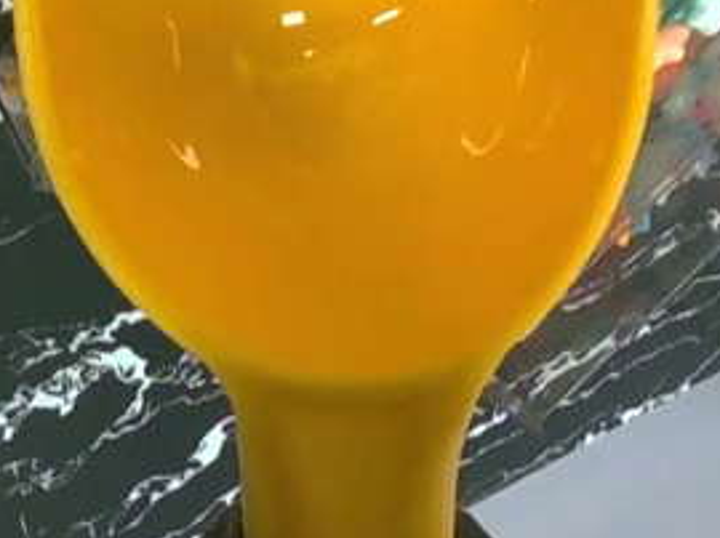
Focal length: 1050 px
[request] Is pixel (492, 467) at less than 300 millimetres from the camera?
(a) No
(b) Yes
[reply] a
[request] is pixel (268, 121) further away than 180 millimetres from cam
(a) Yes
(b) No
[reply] b
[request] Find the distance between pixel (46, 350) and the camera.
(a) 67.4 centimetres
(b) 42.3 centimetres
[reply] b
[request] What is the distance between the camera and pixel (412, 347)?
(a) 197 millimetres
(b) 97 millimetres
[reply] b
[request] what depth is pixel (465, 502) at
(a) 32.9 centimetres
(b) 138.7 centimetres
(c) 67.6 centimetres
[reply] c
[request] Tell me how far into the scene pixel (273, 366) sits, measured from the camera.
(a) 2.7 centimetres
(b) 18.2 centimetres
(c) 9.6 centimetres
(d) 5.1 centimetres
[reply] c
